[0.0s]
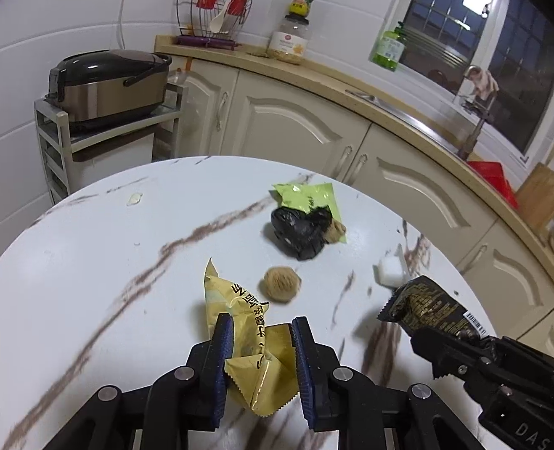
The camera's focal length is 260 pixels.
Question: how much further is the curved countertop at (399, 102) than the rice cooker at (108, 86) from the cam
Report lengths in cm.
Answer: 50.6 cm, approximately.

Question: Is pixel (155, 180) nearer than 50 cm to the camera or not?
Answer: yes

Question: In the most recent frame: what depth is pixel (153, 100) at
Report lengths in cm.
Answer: Somewhere near 67.8 cm.

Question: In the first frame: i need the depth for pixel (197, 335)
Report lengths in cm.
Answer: The camera is 16.1 cm from pixel (197, 335).

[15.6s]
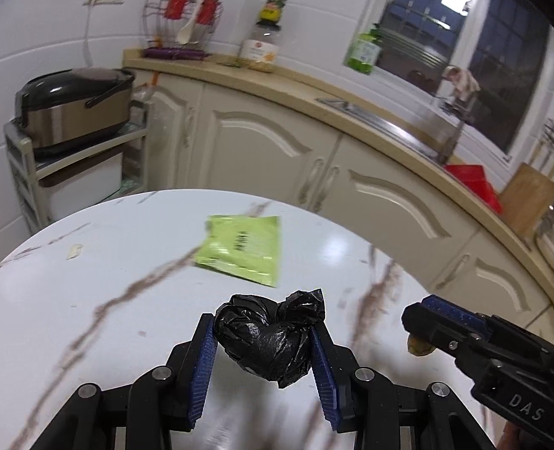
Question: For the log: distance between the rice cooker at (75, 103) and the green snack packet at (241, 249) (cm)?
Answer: Around 59.3 cm.

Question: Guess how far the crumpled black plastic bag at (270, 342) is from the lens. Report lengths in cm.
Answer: Maybe 10.6 cm.

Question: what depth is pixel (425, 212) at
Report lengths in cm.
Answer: Somewhere near 60.8 cm.

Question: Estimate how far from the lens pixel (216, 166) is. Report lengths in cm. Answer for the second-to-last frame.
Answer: I'd estimate 32.7 cm.

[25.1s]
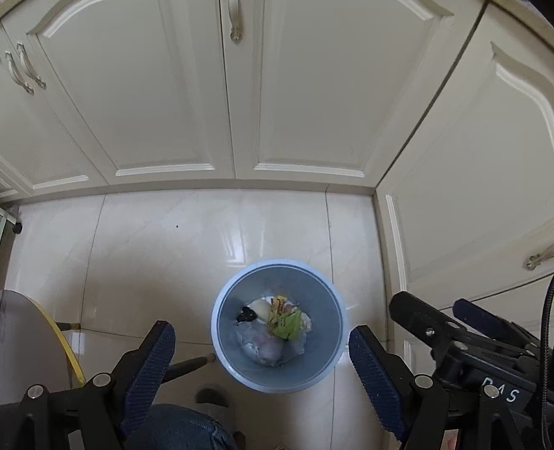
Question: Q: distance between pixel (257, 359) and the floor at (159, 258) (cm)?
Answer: About 40.9 cm apart.

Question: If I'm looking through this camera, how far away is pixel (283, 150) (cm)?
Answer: Close to 71.0 cm.

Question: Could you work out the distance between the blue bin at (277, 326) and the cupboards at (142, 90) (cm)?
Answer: Just about 65.1 cm.

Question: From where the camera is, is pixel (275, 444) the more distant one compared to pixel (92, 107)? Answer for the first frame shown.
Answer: no

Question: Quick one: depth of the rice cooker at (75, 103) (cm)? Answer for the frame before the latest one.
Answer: It's 46.8 cm away.

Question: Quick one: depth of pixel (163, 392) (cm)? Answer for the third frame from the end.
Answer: I'd say 6.2 cm.

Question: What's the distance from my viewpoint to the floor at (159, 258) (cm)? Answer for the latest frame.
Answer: 74.7 cm or so.

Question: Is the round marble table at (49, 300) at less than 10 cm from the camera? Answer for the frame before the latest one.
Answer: no

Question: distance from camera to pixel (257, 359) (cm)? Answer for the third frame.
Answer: Roughly 61.9 cm.

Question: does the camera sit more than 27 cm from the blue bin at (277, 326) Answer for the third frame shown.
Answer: yes

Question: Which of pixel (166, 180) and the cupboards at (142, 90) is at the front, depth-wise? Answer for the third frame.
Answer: The cupboards at (142, 90).

